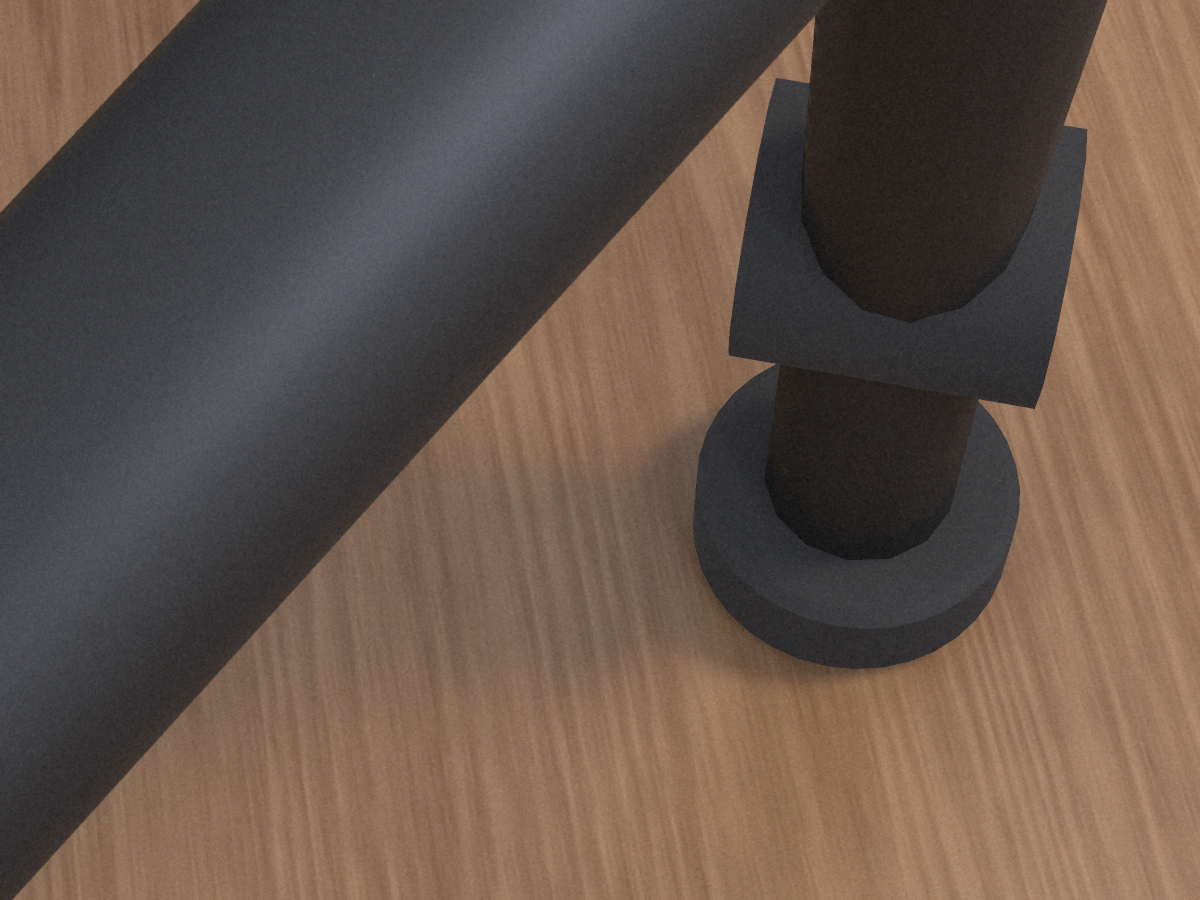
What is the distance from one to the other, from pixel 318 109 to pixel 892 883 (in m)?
0.51

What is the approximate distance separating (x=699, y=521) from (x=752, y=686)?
0.05m

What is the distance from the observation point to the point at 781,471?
77.9 cm

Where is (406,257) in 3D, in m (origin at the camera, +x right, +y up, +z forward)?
(-0.022, 0.022, 0.308)

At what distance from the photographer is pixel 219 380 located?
303 mm

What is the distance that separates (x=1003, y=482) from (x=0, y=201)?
350 mm

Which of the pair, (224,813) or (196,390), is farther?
(224,813)

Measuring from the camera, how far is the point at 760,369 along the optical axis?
0.87 metres

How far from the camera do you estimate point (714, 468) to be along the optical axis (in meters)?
0.81

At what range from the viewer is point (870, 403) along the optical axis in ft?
2.35

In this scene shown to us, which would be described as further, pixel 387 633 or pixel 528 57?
pixel 387 633

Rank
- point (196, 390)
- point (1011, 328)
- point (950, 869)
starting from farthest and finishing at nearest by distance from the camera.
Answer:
point (950, 869)
point (1011, 328)
point (196, 390)

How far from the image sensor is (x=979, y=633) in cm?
81.9

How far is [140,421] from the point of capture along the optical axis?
0.989 feet

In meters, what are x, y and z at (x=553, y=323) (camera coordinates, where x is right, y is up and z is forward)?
(-0.015, 0.042, 0.875)

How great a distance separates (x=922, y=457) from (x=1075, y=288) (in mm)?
166

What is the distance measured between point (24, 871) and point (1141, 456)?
587mm

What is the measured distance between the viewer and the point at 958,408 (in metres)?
0.73

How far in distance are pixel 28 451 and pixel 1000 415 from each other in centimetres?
59.3

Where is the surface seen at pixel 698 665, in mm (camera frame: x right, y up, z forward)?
(30, -66, 812)

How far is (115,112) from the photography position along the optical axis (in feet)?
1.04

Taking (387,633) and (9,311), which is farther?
(387,633)

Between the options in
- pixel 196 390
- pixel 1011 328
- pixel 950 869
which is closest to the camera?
pixel 196 390
